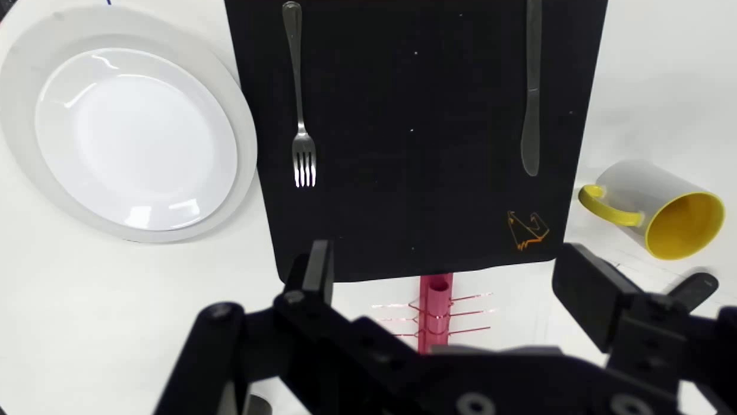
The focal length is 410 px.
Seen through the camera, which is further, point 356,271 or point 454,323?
point 454,323

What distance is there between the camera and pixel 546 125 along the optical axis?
456 millimetres

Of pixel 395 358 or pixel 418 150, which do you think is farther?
pixel 418 150

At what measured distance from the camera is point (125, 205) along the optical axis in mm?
440

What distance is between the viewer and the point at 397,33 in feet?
1.302

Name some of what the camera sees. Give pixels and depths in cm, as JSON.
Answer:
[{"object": "smaller white plate", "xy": [136, 138], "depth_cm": 41.3}, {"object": "round white tabletop", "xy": [107, 307], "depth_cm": 51.5}, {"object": "four-tined fork", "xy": [304, 144], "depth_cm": 43.7}, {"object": "black placemat", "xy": [410, 188], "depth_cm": 47.4}, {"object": "larger white plate", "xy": [59, 37], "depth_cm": 35.8}]

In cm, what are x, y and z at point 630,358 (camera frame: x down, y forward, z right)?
(3.2, 8.7, 5.5)

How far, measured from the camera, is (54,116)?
39.1cm

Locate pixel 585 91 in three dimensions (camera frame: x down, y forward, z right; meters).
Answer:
(-0.126, 0.442, 0.234)

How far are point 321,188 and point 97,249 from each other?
27.6 centimetres

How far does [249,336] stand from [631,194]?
18.28 inches

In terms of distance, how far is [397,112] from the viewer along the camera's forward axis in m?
0.432

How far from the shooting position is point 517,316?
0.587m

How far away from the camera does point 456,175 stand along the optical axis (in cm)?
47.3

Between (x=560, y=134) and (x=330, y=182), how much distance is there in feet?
0.873

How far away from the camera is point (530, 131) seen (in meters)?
0.457

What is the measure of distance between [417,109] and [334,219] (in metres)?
0.159

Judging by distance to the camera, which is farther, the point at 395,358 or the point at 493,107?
the point at 493,107
